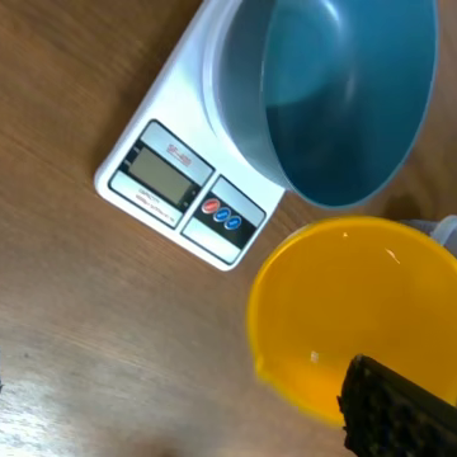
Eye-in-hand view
Input: Is the gap between the fingertips and the scoop smaller than 1 in?
Output: no
